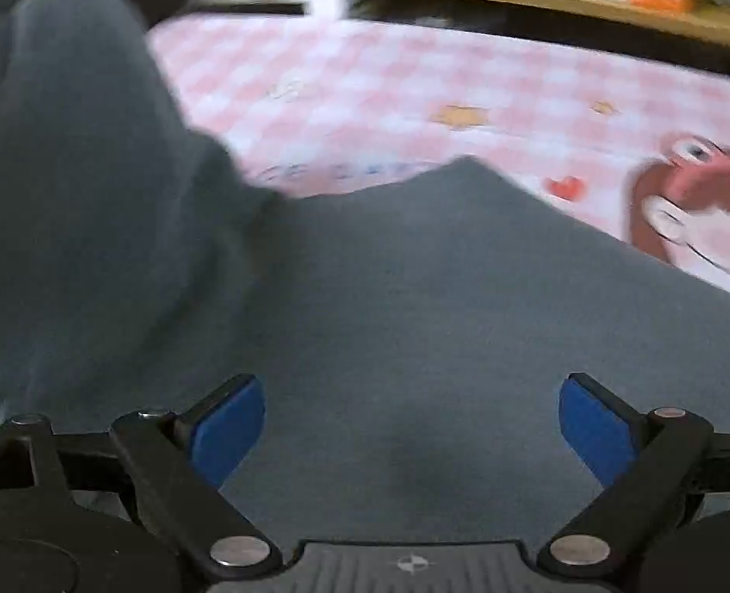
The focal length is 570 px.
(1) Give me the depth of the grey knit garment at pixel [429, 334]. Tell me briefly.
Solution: Its depth is about 24.3 cm.
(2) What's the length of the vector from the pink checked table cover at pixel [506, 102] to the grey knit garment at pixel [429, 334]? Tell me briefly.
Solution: They're about 23.2 cm apart.
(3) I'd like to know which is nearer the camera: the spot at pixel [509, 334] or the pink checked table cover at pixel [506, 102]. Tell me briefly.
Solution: The spot at pixel [509, 334] is closest.
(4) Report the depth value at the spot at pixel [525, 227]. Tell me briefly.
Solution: Depth: 26.0 cm.
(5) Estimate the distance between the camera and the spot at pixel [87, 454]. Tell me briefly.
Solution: It's roughly 8.3 cm from the lens.
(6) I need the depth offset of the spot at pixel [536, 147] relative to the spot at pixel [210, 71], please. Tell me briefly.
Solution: Roughly -11.9 cm.
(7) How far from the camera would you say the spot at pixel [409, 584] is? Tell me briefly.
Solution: Looks like 5.4 cm.
